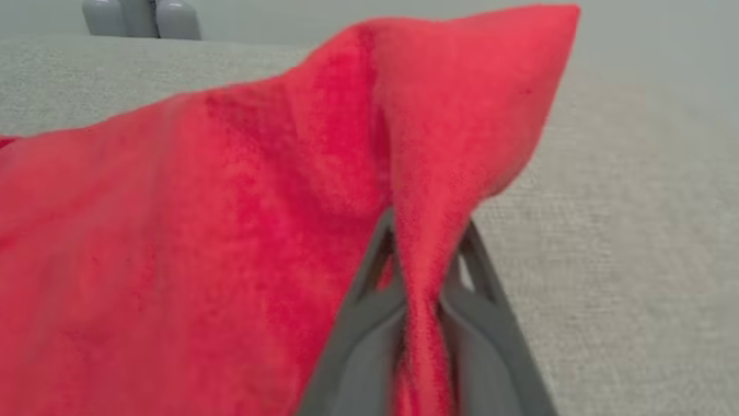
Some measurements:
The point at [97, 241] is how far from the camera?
Approximately 161 mm.
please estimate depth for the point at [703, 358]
Approximately 180 mm.
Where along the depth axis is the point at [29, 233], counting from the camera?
Approximately 169 mm.
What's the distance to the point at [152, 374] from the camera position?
Approximately 141 mm.
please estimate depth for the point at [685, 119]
Approximately 286 mm.
